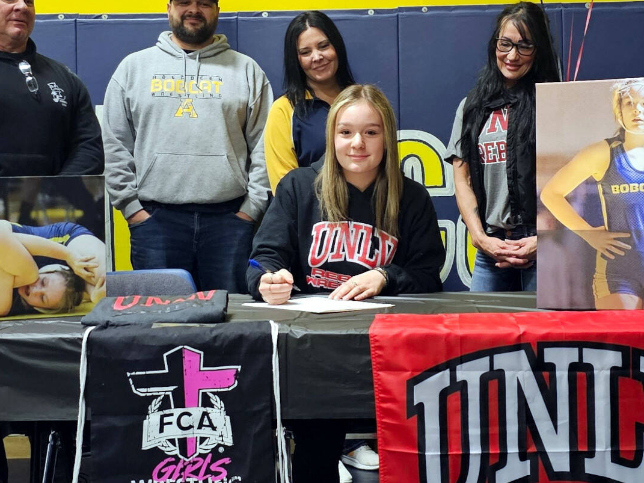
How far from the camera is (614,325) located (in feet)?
4.91

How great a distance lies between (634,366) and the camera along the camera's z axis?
1.47 m

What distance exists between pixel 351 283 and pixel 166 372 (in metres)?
0.58

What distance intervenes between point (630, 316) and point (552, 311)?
0.15 metres

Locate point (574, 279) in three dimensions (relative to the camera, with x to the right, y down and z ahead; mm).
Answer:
(530, 80, 1682)

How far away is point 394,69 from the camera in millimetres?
3354

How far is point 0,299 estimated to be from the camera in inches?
63.7

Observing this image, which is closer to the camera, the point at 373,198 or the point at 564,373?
the point at 564,373

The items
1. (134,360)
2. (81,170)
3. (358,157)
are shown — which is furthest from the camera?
(81,170)

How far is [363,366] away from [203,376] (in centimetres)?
30

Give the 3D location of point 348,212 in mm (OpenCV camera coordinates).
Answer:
(70, -78, 2111)

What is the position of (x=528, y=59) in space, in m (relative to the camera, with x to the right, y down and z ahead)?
(0.65, -0.57, 2.51)

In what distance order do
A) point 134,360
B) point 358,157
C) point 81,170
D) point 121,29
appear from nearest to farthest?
point 134,360 → point 358,157 → point 81,170 → point 121,29

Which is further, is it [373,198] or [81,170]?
[81,170]

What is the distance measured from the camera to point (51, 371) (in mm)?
1464

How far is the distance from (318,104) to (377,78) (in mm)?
631

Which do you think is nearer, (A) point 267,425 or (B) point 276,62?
(A) point 267,425

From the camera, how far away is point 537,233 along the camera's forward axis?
1.71m

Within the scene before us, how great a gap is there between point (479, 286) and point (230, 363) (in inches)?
49.0

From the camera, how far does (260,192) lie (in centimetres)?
294

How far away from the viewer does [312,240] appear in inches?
83.4

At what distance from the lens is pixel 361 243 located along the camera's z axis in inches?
82.5

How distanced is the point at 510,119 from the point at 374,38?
1056mm
